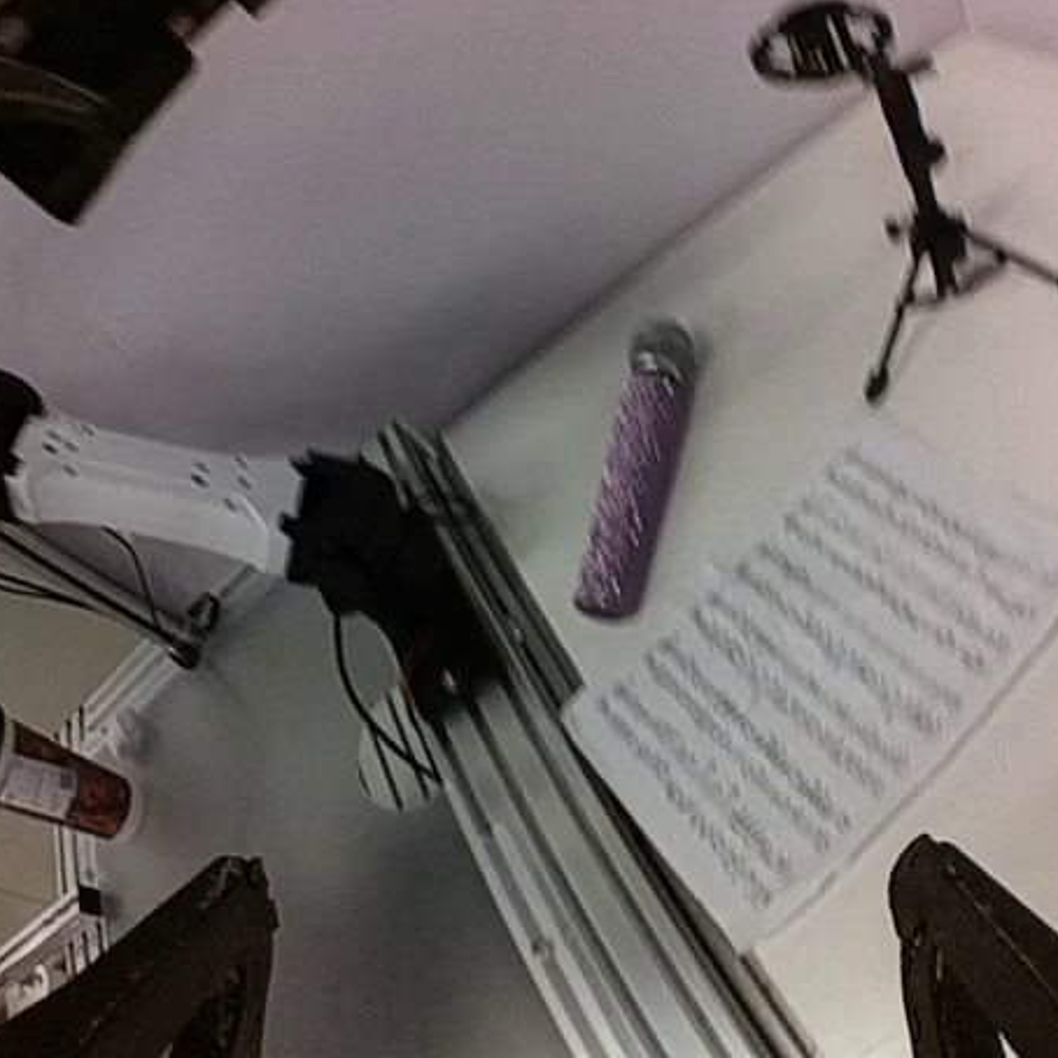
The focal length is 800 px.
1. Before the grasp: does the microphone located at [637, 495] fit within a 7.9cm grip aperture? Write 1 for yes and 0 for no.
1
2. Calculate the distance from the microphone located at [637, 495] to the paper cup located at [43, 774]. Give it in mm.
Around 559mm.
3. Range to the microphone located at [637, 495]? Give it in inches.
About 21.5in from the camera.
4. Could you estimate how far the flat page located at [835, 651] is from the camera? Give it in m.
It's roughly 0.446m from the lens.
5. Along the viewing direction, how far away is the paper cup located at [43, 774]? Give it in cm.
Looks like 55.6cm.
